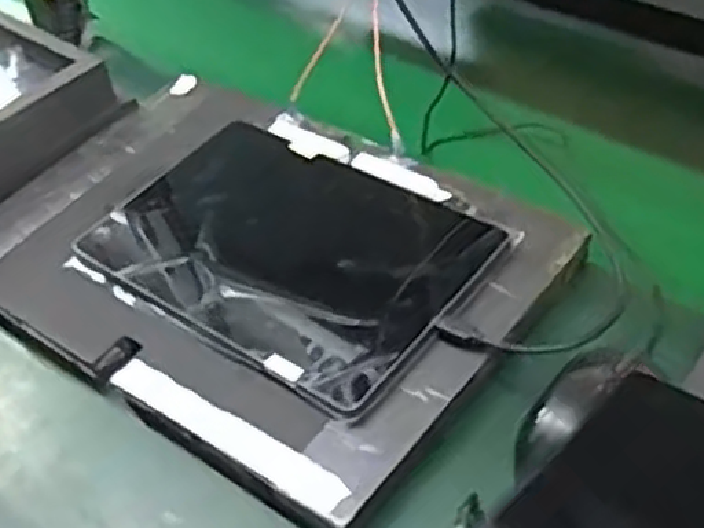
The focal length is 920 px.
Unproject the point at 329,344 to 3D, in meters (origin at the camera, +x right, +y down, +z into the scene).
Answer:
(-0.013, 0.047, 0.546)

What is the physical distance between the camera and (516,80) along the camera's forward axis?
93.4 centimetres

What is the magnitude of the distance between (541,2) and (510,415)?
522 millimetres

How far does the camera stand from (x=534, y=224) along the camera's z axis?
613 millimetres

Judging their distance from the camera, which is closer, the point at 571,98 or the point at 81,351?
the point at 81,351

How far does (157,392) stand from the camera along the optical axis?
1.843ft

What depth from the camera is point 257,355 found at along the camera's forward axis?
55.4 cm

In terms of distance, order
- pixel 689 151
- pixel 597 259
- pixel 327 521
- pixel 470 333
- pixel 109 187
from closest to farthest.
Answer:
pixel 327 521, pixel 470 333, pixel 597 259, pixel 109 187, pixel 689 151

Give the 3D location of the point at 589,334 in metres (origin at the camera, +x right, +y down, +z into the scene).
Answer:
(0.141, 0.042, 0.544)

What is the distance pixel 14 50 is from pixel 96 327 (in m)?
0.312

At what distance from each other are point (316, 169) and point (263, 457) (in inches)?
9.12

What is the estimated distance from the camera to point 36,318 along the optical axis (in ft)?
2.029

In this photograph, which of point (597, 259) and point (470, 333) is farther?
point (597, 259)

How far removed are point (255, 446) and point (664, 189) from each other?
14.27 inches

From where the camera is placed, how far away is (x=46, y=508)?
53.9 centimetres

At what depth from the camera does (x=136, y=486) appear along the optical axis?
54.1cm

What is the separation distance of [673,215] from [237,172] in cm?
31.6

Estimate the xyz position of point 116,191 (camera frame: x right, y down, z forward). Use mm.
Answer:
(-170, -52, 675)

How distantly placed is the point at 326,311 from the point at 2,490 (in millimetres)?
217

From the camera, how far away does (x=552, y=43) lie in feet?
2.982

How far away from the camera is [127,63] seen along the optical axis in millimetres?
865

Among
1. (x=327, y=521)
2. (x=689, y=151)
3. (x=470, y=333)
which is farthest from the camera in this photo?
(x=689, y=151)
